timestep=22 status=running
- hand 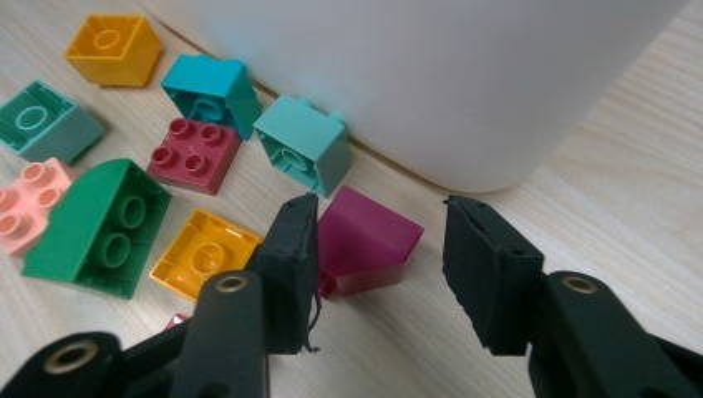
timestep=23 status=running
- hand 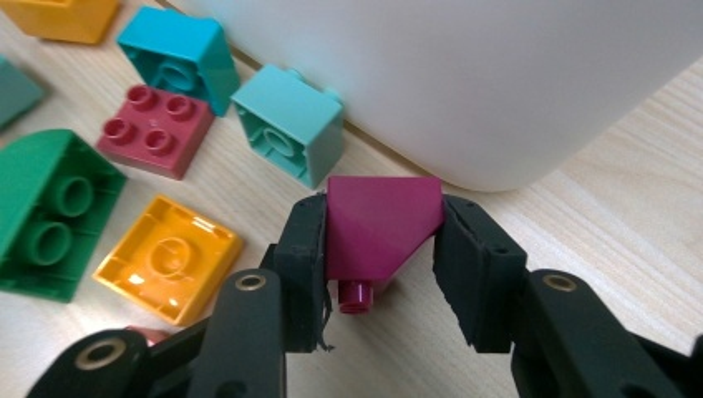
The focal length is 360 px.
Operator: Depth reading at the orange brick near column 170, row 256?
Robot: 0.117 m
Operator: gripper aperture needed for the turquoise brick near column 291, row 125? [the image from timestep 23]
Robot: 0.042 m
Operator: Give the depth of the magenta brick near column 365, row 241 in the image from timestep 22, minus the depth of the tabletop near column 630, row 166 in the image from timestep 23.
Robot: -0.050 m
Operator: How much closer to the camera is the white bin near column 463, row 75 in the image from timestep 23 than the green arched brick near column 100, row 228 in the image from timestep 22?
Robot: 0.039 m
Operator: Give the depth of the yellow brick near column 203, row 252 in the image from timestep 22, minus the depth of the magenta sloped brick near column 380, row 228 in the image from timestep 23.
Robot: 0.056 m
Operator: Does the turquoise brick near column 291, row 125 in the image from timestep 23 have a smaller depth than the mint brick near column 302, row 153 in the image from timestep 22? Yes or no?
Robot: yes
